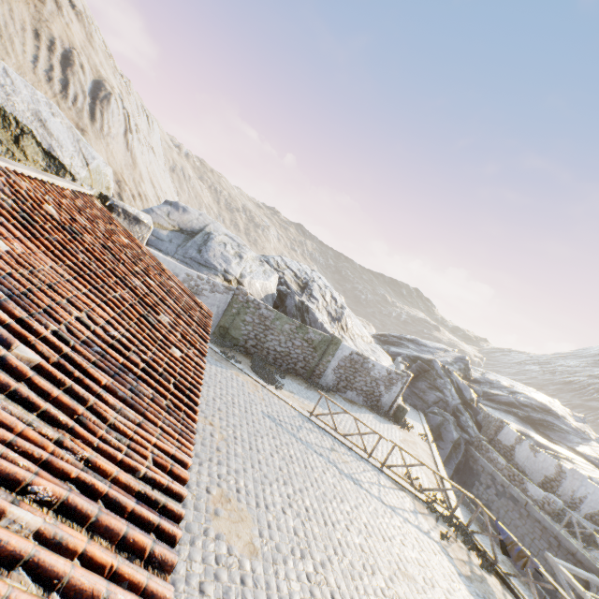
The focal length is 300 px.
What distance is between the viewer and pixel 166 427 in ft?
10.0

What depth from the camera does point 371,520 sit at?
29.0ft

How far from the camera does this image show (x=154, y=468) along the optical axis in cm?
253

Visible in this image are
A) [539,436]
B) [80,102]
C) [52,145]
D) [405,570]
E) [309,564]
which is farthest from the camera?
[80,102]

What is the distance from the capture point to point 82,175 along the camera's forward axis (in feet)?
40.5

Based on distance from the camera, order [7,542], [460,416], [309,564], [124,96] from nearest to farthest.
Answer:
[7,542] → [309,564] → [460,416] → [124,96]

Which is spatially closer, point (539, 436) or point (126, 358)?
point (126, 358)

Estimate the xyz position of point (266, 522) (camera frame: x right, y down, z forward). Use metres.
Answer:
(-0.76, 5.08, 6.81)

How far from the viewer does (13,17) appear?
27.4 m

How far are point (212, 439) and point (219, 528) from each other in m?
2.69

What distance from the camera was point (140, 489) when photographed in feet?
7.38

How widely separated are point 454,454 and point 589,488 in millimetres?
7808

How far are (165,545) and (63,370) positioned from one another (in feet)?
5.30

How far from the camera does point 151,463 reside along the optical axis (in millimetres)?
2559

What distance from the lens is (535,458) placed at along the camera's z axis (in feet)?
67.8

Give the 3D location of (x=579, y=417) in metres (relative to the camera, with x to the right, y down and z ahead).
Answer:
(31.56, 13.33, 33.72)

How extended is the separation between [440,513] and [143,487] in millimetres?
12818

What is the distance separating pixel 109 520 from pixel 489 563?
41.7 ft

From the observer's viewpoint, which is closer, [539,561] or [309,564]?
[309,564]

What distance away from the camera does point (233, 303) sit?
16.1m

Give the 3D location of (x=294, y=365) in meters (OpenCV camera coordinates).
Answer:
(-0.30, 3.91, 17.73)

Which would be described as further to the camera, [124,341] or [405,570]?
[405,570]

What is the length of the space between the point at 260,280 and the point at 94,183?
9702 millimetres
